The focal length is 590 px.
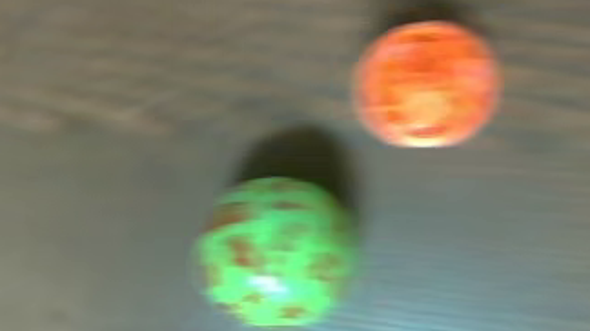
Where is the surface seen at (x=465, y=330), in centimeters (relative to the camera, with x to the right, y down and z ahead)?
(8.2, 8.0, 28.2)

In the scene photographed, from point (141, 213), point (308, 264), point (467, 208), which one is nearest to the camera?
point (308, 264)

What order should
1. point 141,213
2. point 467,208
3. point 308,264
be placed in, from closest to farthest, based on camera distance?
point 308,264
point 467,208
point 141,213

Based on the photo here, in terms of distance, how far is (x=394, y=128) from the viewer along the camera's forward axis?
10.16 inches

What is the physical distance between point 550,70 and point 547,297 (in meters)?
0.10

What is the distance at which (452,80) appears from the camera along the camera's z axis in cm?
25.0

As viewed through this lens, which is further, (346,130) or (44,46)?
(44,46)

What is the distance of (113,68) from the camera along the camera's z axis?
0.993ft

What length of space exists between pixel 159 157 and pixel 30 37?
9.3cm

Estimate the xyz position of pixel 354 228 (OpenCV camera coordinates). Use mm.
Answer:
(29, 31, 287)

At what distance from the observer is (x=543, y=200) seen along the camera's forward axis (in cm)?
27.2

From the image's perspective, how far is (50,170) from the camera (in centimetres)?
31.3

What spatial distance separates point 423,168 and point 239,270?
0.340 ft

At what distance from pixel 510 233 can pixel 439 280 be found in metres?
0.04

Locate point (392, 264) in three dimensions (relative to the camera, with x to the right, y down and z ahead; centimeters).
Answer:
(4.7, 4.8, 28.6)

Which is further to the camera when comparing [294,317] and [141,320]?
[141,320]

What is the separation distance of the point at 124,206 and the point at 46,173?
0.157 feet

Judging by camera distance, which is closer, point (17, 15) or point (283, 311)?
point (283, 311)

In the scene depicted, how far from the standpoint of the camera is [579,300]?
0.893 feet

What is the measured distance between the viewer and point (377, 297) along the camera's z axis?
11.33 inches

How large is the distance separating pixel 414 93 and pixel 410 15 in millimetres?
45

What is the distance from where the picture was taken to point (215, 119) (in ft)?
0.97

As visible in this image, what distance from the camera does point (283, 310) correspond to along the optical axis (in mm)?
234
